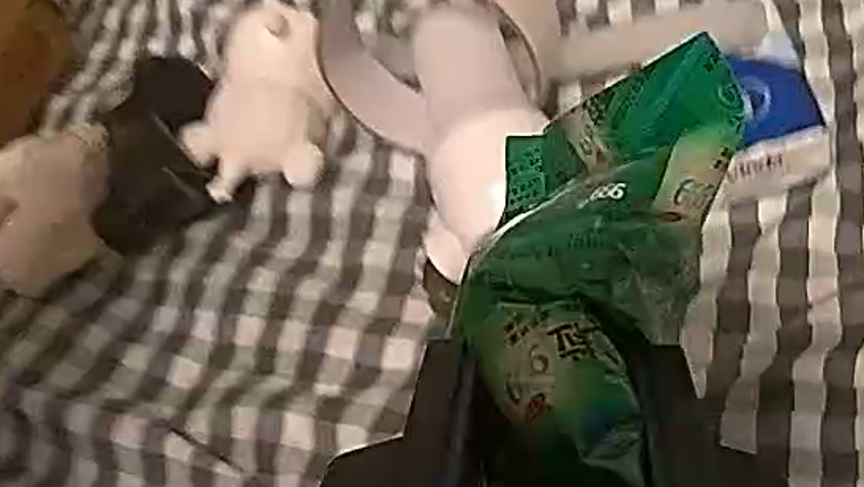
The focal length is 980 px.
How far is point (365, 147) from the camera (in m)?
0.361
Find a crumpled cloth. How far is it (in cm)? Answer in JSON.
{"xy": [11, 206], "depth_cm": 32.1}
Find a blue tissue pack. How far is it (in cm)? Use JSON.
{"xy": [777, 111], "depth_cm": 30.7}
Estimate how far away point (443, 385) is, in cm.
10.4
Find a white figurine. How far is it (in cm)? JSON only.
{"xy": [264, 103], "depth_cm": 34.9}
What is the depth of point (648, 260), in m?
0.122
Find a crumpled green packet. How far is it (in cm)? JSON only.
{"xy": [604, 230], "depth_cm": 12.2}
